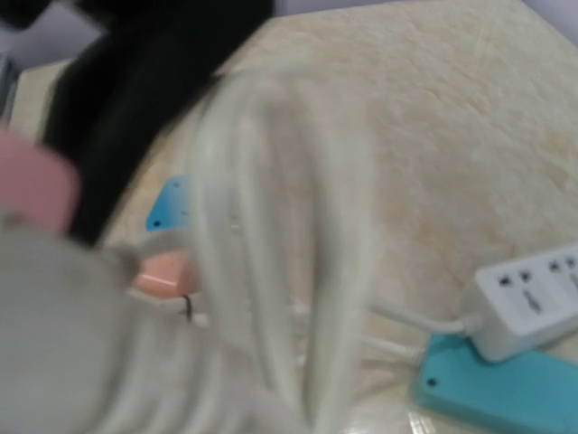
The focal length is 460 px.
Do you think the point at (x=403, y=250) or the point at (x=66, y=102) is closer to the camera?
the point at (x=66, y=102)
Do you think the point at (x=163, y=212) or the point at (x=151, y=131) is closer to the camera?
the point at (x=151, y=131)
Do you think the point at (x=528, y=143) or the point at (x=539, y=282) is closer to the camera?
the point at (x=539, y=282)
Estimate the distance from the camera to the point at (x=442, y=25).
around 550 millimeters
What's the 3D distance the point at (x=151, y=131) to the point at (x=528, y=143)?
around 435 millimeters
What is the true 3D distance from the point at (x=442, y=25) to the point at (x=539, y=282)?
around 409 millimeters
